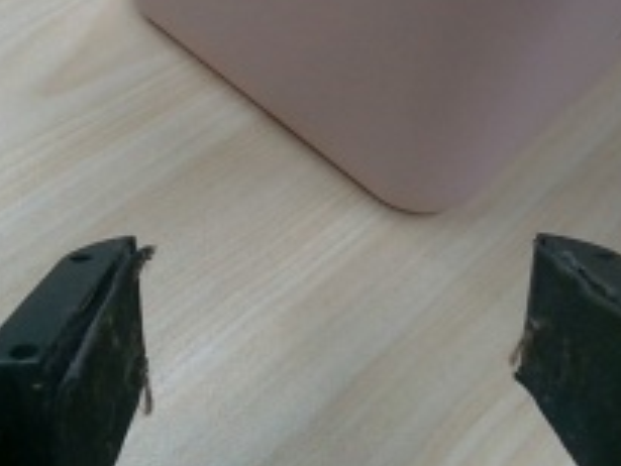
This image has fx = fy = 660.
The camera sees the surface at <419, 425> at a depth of 6.4 inches.
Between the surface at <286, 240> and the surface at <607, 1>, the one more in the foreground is the surface at <607, 1>.
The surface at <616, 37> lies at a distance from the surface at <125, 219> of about 6.2 inches.
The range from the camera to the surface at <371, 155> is 7.2 inches.
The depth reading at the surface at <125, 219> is 7.3 inches.
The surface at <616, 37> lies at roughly 8.1 inches from the camera.
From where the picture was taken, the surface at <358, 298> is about 7.0 inches away.
